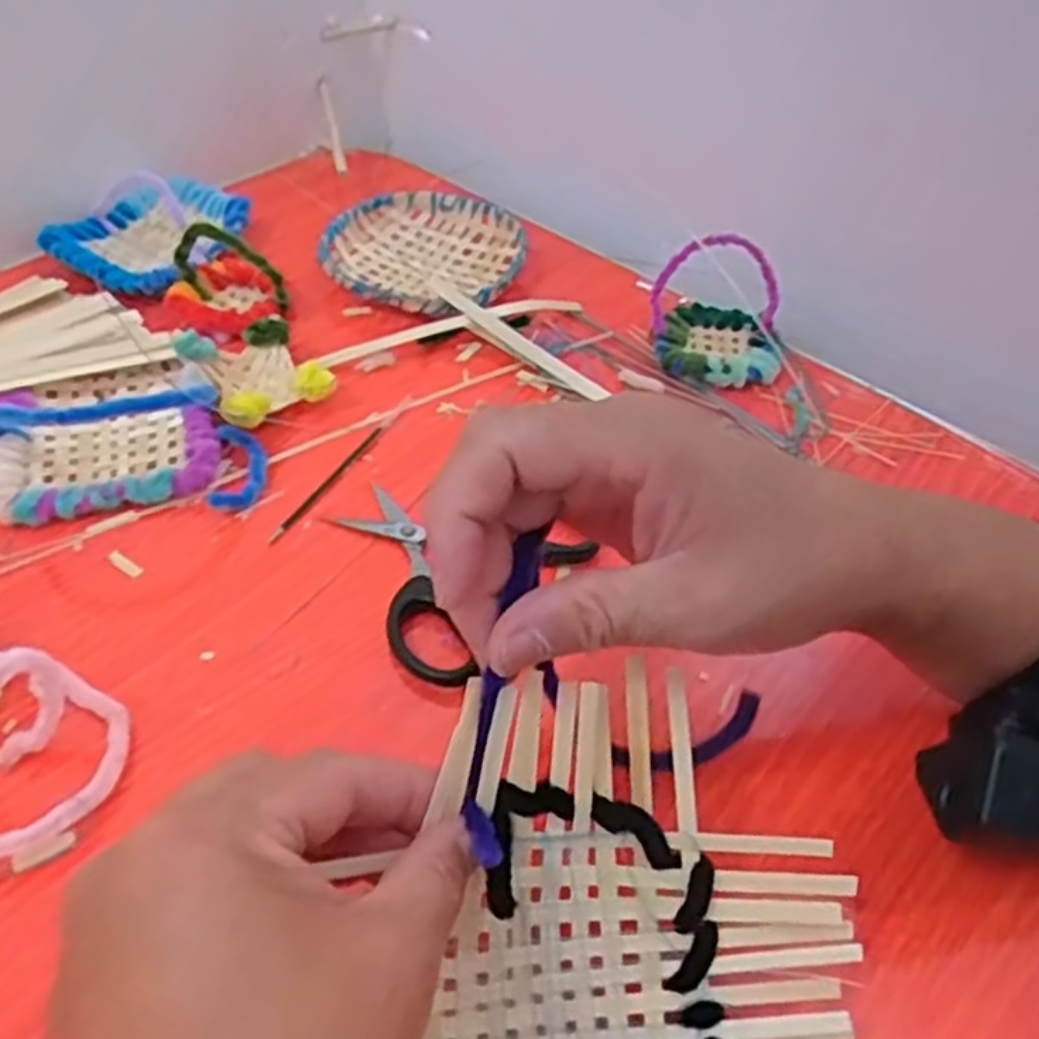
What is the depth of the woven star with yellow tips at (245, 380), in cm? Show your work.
Edges: (174, 340), (336, 387)
Physical size ~ 7.8 cm
Size in the image = sqrt((336 - 174)**2 + (387 - 340)**2) = 169 px
Focal length ~ 950 px
Depth = focal length * physical size / size in the image = 950 * 7.8 / 169 = 43.8 cm
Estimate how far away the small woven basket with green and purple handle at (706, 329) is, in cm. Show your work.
Edges: (718, 232), (718, 389)
Physical size ~ 7.9 cm
Size in the image = 389 - 232 = 157 px
Depth = focal length * physical size / size in the image = 950 * 7.9 / 157 = 47.8 cm
